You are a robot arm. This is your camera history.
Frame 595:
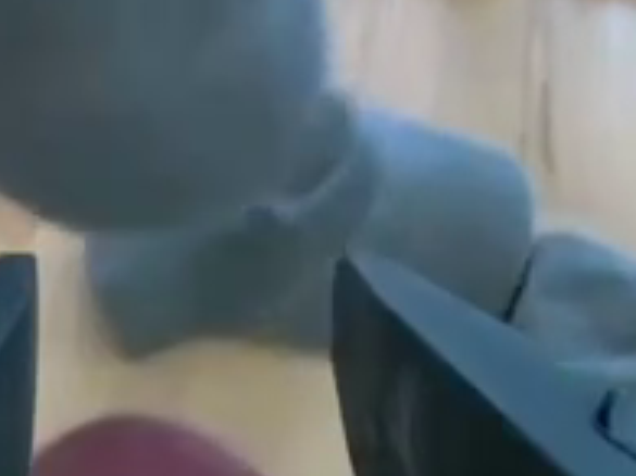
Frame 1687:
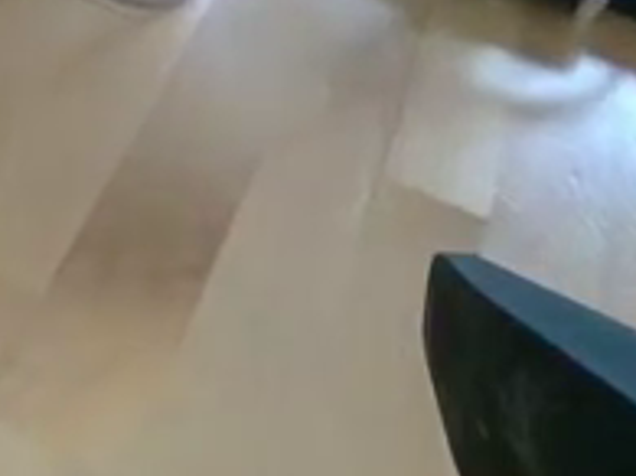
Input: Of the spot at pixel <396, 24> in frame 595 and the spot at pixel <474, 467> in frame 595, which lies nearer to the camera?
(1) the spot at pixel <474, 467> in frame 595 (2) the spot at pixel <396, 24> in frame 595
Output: 1
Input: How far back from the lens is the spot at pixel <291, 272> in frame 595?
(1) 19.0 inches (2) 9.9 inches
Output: 1
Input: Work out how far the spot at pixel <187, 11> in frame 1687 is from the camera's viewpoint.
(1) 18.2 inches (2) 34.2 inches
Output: 1
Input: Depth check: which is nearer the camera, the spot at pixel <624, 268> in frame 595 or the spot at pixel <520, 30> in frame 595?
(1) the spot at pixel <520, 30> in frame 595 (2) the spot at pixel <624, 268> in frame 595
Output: 2
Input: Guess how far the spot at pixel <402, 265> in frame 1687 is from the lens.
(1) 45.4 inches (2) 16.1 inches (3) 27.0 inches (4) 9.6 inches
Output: 2
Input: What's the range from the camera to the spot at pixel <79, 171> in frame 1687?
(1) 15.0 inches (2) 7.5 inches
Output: 1
